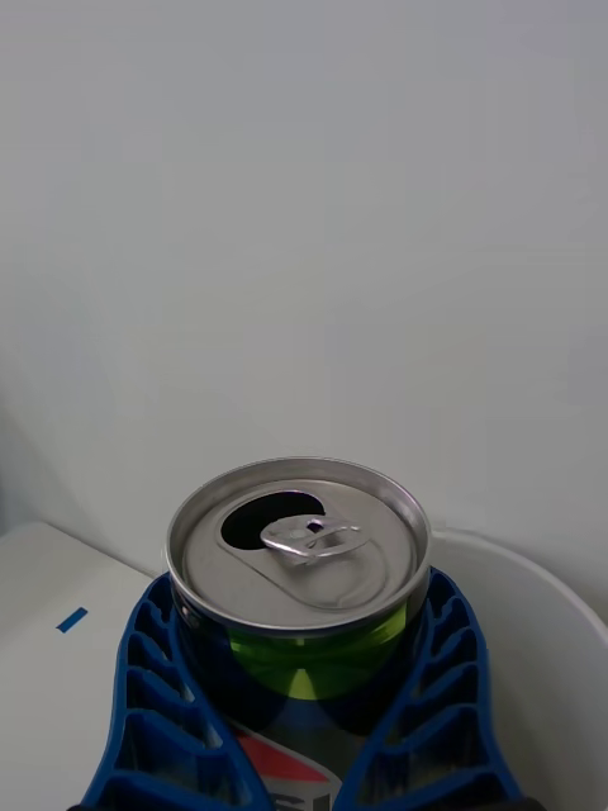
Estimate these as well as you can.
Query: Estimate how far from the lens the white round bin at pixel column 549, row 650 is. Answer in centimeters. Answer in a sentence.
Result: Measured from the camera, the white round bin at pixel column 549, row 650 is 31 cm away.
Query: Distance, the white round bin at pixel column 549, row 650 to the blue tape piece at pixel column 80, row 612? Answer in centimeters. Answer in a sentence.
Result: The estimated distance from the blue tape piece at pixel column 80, row 612 to the white round bin at pixel column 549, row 650 is 56 cm.
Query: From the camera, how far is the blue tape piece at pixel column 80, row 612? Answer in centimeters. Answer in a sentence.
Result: Relative to the camera, the blue tape piece at pixel column 80, row 612 sits at a depth of 64 cm.
